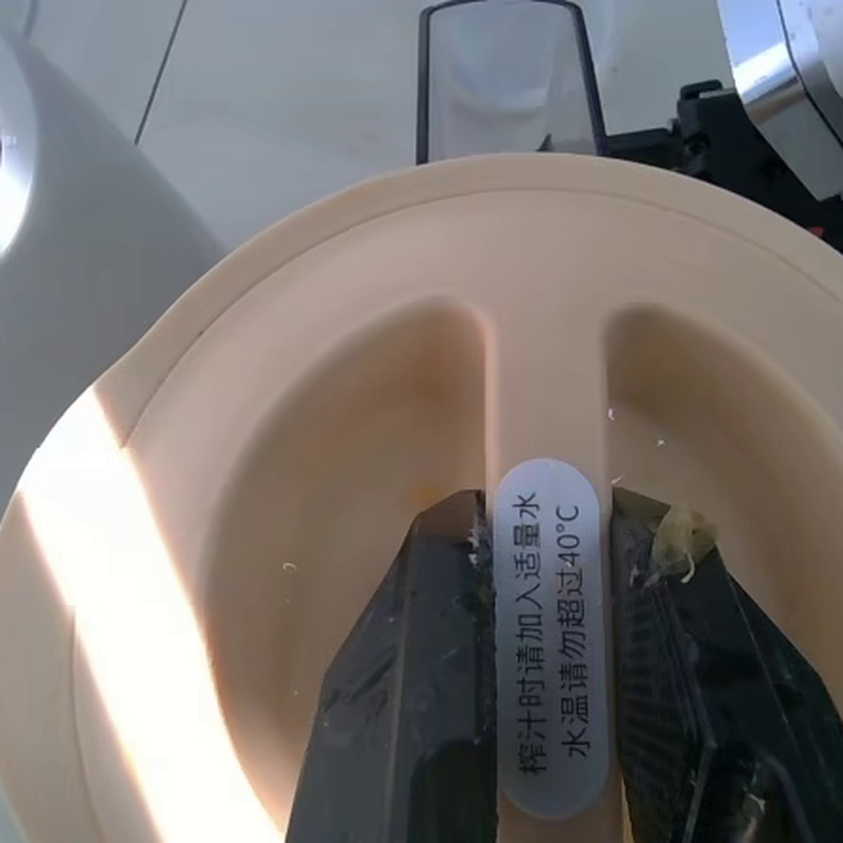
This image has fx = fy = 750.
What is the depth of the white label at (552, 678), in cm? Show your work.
True size: about 4.1 cm
Endpoints: (546, 458), (557, 817)
Size in pixels = sqrt((557 - 546)^2 + (817 - 458)^2) = 359 px
Depth = focal length * true size / size in pixels = 750 * 4.1 / 359 = 8.6 cm
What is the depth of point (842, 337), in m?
0.106
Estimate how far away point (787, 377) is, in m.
0.105
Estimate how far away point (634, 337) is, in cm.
10.9
